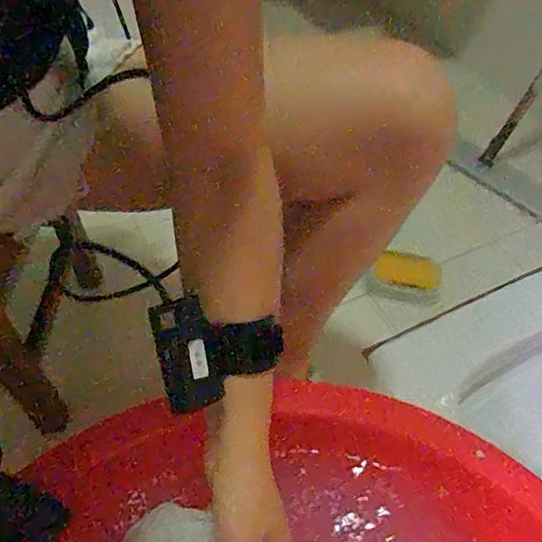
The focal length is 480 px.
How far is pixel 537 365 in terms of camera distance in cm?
113.8

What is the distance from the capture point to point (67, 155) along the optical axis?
0.422m

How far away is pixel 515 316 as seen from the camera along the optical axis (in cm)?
118.5

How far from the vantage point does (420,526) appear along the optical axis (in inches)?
19.47

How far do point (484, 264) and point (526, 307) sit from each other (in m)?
0.189

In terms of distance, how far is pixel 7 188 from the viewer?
0.413m

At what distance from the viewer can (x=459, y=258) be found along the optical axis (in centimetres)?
112.7

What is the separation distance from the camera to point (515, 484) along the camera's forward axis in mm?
486

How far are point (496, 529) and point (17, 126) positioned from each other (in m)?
0.575

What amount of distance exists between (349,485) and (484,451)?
0.478ft

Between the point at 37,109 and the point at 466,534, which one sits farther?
the point at 466,534

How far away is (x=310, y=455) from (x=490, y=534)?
0.626 ft

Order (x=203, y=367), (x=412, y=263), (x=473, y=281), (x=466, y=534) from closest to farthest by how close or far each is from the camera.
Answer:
(x=203, y=367) → (x=466, y=534) → (x=412, y=263) → (x=473, y=281)

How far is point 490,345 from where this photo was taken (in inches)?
48.11

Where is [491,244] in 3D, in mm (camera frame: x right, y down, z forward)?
(493, -60, 1082)

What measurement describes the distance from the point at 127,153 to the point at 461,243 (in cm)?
90.3

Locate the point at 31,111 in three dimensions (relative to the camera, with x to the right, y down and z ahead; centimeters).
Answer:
(-19.7, -13.1, 39.8)

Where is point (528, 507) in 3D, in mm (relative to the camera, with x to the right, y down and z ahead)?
(254, 234, 478)

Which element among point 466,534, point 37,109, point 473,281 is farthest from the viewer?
point 473,281

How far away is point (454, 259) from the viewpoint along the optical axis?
3.715 feet

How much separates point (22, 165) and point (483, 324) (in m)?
1.143

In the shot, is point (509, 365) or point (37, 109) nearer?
point (37, 109)

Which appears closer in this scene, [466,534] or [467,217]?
[466,534]
